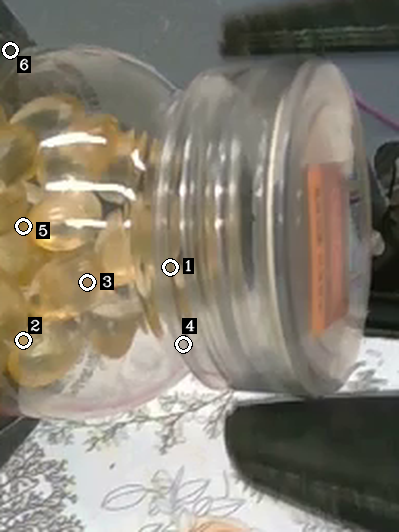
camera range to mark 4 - 4 in
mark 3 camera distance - 4 in
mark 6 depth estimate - 5 in
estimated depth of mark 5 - 4 in
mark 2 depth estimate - 4 in
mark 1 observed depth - 3 in
